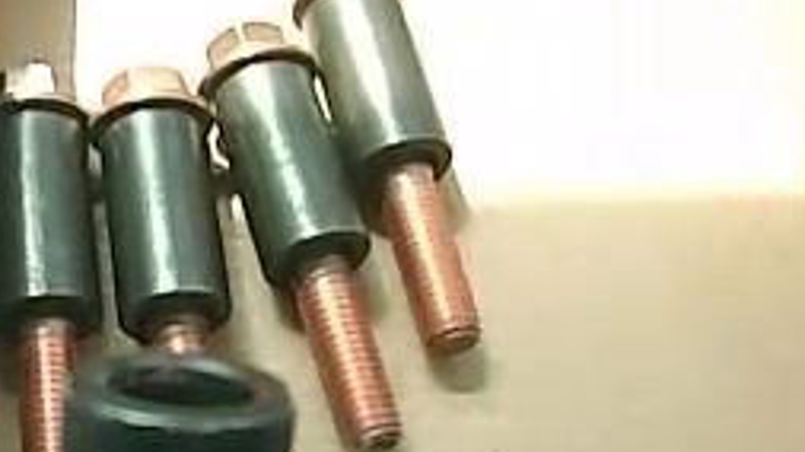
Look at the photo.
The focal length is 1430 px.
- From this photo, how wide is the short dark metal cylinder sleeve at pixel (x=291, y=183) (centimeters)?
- 1.7 centimeters
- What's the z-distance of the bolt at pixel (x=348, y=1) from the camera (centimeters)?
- 24.3 centimeters
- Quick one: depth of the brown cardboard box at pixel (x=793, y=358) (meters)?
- 0.230 meters
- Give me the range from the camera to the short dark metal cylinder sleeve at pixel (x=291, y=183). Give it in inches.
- 8.9 inches
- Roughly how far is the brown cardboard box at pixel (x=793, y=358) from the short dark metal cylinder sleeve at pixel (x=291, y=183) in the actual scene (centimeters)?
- 8.5 centimeters
